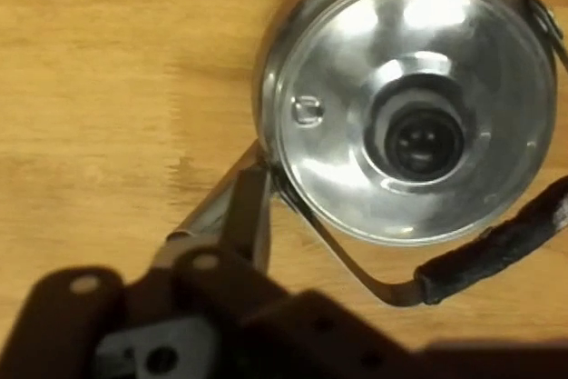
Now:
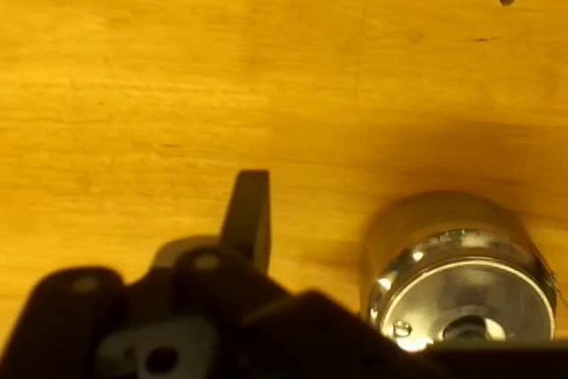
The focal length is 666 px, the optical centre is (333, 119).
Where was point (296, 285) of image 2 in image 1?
[175, 114]
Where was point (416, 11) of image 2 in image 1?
out of view
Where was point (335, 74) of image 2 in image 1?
out of view
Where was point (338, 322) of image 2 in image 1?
on the gripper
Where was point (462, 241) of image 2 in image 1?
out of view
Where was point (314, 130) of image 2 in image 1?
out of view
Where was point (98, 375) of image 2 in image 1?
on the gripper
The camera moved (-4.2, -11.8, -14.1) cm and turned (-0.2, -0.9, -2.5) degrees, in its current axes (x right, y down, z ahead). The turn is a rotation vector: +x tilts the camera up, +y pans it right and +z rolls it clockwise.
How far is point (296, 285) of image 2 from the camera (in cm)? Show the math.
Match in image 1: (175, 114)
Lens distortion: small
Corrected for the turn = (175, 114) rotated by (0.2, 0.9, 2.5) degrees = (186, 105)
Disparity in y = 105 - 285 = -180 px
Pixels from centre = 105 - 119 = -14 px
Depth = (focal length * move down - pixels from centre * move ahead) / disparity = (666 * (-11.8) - (-14) * (-14.1)) / (-180) = (-7858.8 - 197.4) / (-180) = -8056.2 / (-180) = 44.8 cm
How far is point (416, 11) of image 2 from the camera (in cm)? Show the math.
Match in image 1: out of view, so can't triangulate
Estimated depth ≈ 38.1 cm
